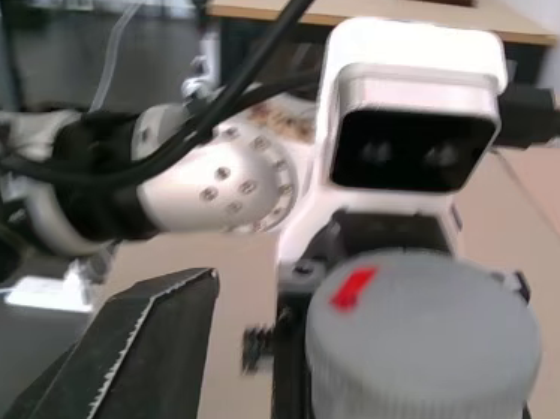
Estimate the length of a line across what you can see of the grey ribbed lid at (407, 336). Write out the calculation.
Physical span ≈ 4.2 cm
Endpoints: (308, 312), (536, 369)
Apparent span = √((536 - 308)² + (369 - 312)²) = 235 px
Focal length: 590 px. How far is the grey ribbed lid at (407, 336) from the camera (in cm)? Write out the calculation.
Distance from the camera = focal length · physical span / apparent span = 590 · 4.2 / 235 = 10.5 cm
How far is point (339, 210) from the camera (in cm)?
17.9
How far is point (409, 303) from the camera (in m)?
0.112
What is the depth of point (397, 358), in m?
0.100
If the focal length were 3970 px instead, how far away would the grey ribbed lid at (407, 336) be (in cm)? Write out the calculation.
Distance from the camera = focal length · physical span / apparent span = 3970 · 4.2 / 235 = 71.0 cm
